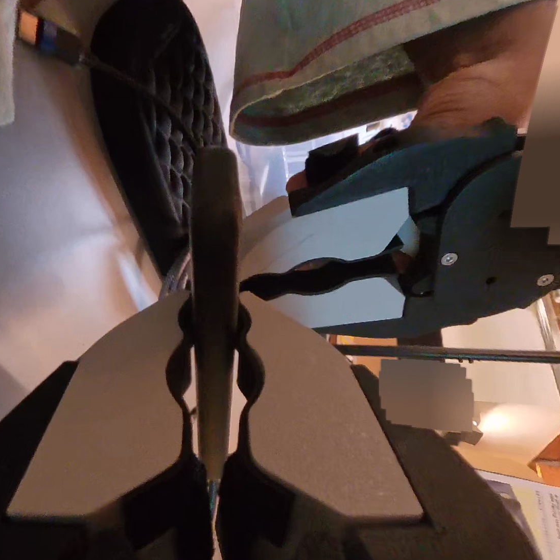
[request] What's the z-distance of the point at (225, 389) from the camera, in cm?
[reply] ~11.5 centimeters
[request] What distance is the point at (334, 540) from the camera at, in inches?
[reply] ~2.3 inches
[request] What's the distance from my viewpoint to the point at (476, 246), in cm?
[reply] ~16.4 centimeters
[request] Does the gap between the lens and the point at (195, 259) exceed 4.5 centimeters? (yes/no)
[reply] yes
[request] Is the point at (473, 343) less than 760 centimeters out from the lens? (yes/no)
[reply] yes
